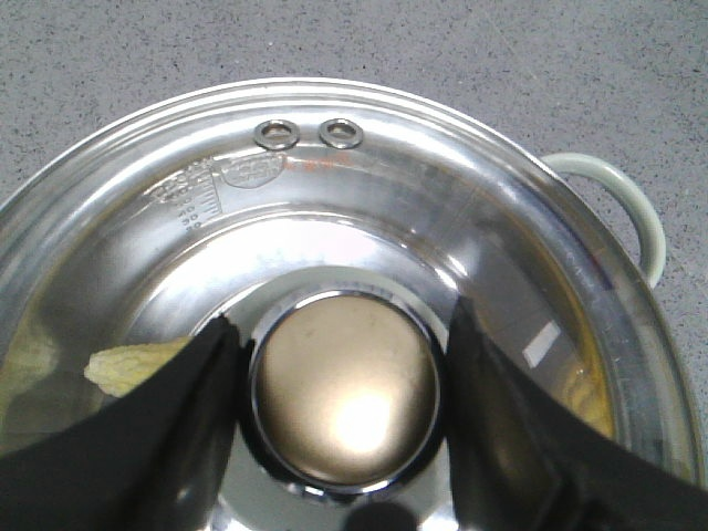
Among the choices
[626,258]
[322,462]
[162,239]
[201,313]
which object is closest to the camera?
[322,462]

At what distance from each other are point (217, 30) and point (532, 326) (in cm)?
29.8

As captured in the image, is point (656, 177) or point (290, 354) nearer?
point (290, 354)

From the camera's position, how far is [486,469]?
9.4 centimetres

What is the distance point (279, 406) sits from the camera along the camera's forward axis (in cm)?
10.6

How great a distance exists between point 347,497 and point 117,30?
36.8cm

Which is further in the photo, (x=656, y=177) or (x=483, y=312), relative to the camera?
(x=656, y=177)

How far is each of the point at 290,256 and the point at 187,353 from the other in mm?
159

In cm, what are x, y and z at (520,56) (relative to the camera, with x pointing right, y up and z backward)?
(12.3, 13.7, -40.6)

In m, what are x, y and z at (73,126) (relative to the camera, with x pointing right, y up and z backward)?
(-0.176, 0.072, -0.343)

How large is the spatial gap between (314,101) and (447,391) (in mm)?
135

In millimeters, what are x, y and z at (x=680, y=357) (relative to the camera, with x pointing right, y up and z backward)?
(111, -40, -186)

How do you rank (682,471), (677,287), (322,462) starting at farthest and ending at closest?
(677,287) → (682,471) → (322,462)

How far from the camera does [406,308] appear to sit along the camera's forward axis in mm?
116

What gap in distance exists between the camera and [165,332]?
0.24 metres

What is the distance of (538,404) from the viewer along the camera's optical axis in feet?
0.28

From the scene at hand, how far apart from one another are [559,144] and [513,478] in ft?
1.11

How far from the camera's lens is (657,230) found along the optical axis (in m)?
0.22

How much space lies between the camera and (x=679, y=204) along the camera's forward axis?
1.235 feet

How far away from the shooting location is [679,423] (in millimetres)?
178

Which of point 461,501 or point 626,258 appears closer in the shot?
point 461,501

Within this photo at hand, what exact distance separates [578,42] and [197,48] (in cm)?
28.2

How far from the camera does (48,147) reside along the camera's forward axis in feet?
1.10
